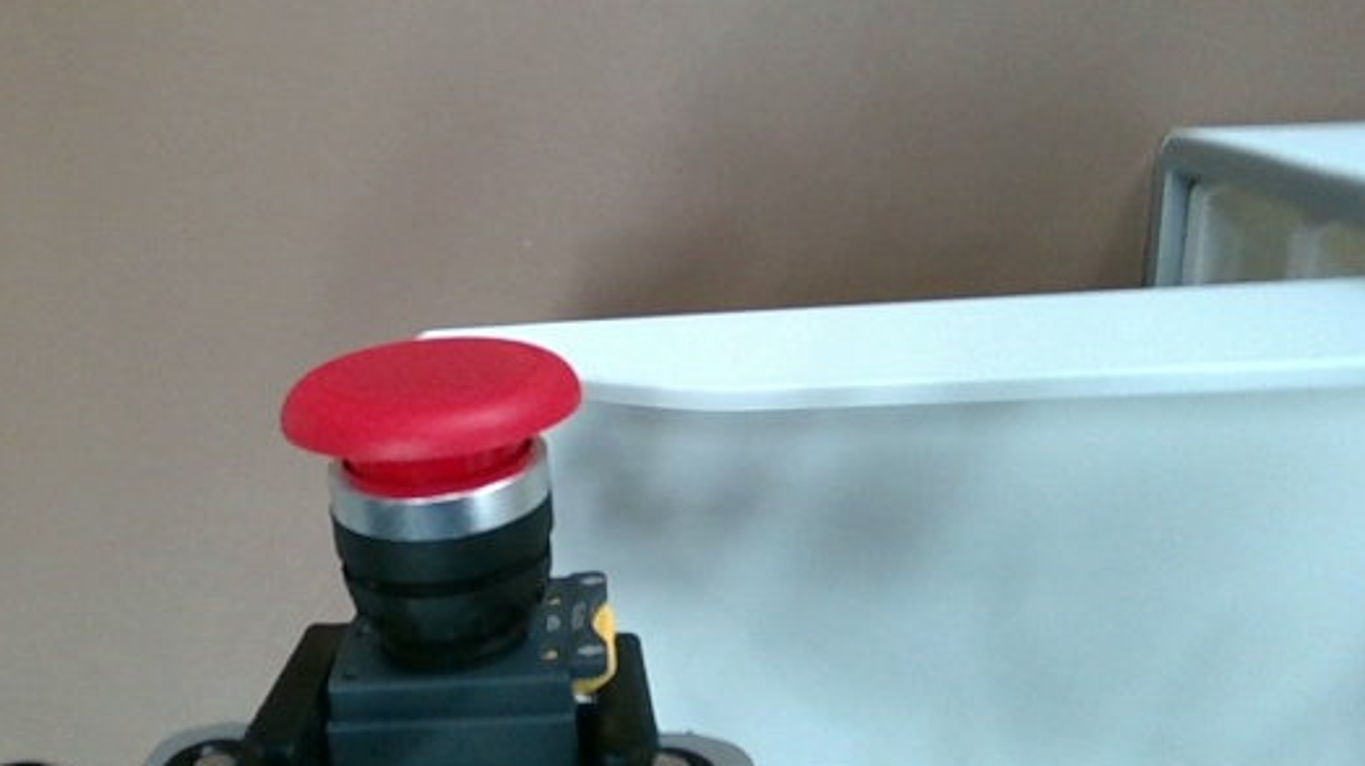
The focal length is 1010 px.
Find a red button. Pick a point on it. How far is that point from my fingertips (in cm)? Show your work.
Where the fingertips would meet: pixel (476, 691), depth ≈ 16.4 cm
Red button: pixel (423, 418), depth ≈ 12.1 cm
Ahead = object depth - fingertip depth = 12.1 - 16.4 = -4.3 cm
Right of the fingertips ≈ -0.4 cm
Down from the fingertips ≈ -4.9 cm
Distance = √(ahead² + right² + down²) = √((-4.3)² + (-0.4)² + (-4.9)²) = 6.5 cm
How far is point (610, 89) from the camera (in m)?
0.370
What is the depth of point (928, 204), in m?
0.364
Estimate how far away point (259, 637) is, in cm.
47.2
